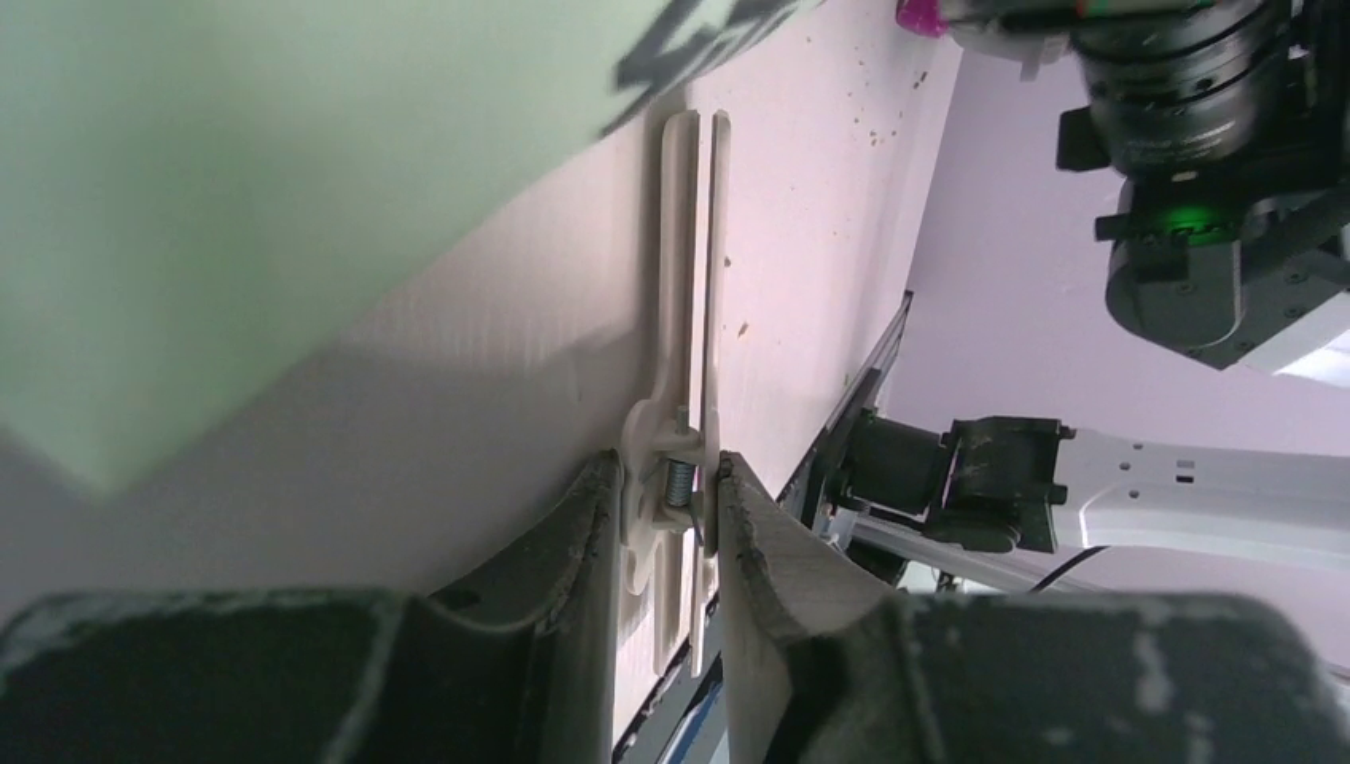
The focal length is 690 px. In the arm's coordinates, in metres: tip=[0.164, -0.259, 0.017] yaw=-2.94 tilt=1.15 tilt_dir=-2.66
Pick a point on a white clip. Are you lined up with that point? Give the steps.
White clip: at (667, 452)
Going straight down, the gripper lands at: (671, 466)
Error right in the picture ≈ 0.000 m
Error up in the picture ≈ 0.004 m
Picture right, in the arm's axes = (cos(yaw), sin(yaw)) = (cos(-2.94), sin(-2.94)) = (-0.980, -0.200)
Picture up, in the arm's axes = (-sin(yaw), cos(yaw)) = (0.200, -0.980)
Move = error right · picture right + error up · picture up = 0.000 · (-0.980, -0.200) + 0.004 · (0.200, -0.980) = (0.001, -0.004) m
New position = tip + move = (0.164, -0.259) + (0.001, -0.004) = (0.165, -0.263) m
Length of the move = √(0.001² + (-0.004)²) = 0.004 m
Lined up (within 0.02 m)? 0.004 < 0.02, so yes
